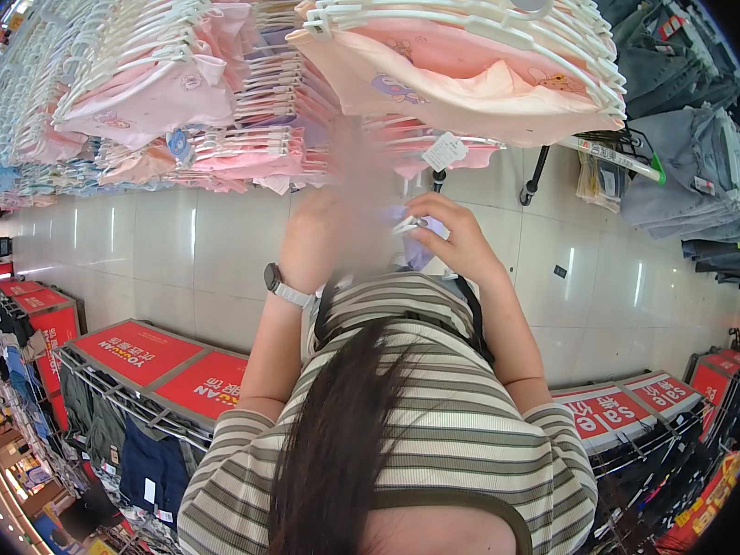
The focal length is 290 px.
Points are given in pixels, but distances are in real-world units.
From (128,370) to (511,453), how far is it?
57.24 inches

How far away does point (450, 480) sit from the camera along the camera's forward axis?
0.522ft

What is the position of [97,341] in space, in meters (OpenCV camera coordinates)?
(-1.552, 0.385, 1.038)

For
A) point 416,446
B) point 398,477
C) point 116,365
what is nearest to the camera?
point 398,477

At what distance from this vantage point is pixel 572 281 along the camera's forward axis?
137.4 centimetres

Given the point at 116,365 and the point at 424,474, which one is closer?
the point at 424,474

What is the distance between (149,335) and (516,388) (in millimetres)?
1775

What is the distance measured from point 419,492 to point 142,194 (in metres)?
2.199

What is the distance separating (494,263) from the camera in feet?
1.042

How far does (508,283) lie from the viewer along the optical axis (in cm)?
32.5

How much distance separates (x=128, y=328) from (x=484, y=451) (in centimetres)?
194.3

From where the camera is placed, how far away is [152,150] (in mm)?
486

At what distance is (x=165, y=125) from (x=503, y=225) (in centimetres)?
146.9

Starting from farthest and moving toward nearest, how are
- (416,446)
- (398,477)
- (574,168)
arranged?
(574,168)
(416,446)
(398,477)

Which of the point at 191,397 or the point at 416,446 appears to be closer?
the point at 416,446

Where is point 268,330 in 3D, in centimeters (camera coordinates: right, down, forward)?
(-11.9, 6.3, 31.8)

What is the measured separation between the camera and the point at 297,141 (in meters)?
0.487

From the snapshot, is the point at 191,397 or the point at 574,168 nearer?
the point at 191,397

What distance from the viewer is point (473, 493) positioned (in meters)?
0.150

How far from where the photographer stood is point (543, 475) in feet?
0.516

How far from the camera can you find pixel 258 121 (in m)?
0.498

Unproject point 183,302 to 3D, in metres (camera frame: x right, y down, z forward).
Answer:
(-1.181, 0.170, 1.532)

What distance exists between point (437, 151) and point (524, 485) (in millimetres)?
378
